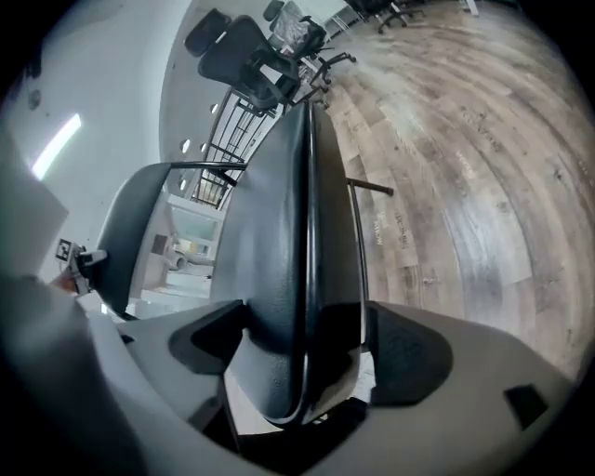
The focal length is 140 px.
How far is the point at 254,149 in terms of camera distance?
2660mm

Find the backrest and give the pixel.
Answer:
[140,223]

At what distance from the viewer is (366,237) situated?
46.5 cm
